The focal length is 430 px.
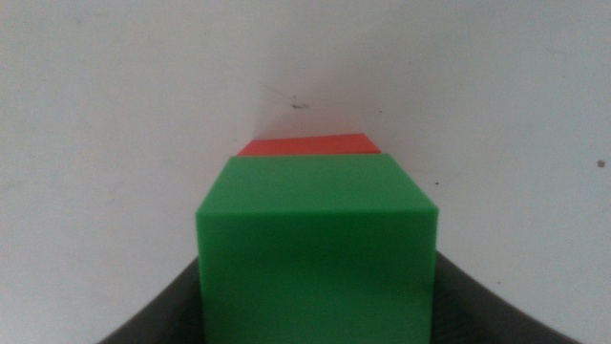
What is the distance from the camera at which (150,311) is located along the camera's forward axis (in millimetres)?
86

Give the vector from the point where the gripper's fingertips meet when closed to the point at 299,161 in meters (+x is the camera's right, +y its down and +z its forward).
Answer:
(-0.007, -0.032, 0.018)

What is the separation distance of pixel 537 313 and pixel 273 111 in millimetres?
150

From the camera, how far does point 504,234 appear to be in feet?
0.625

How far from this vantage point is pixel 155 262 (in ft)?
0.641

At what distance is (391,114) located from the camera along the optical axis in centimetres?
18.1

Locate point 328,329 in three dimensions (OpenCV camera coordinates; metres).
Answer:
(0.004, 0.037, 0.102)

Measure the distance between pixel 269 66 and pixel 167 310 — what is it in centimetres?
11.6

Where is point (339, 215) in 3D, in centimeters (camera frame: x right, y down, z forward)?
(0.6, 0.9, 9.5)

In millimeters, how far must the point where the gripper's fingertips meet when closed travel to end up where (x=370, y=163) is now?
34

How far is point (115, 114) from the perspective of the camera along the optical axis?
0.596 ft

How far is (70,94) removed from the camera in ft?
0.591

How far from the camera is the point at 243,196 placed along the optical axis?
10.4 cm

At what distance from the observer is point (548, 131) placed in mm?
181

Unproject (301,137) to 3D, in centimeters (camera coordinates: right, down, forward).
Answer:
(-0.4, -1.6, 18.3)

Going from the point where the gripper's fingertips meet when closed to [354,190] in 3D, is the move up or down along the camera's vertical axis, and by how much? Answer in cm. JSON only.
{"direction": "up", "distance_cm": 2.5}

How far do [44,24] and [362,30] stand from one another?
12.8cm

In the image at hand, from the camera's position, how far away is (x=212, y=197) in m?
0.103

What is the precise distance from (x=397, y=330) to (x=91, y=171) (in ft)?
0.485

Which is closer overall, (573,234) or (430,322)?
(430,322)

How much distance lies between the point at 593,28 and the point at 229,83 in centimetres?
14.8

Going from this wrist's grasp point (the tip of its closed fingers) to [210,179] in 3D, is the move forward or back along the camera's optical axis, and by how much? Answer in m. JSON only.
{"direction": "forward", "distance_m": 0.069}

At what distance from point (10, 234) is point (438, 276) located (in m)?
0.189

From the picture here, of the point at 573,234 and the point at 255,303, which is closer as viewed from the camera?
the point at 255,303
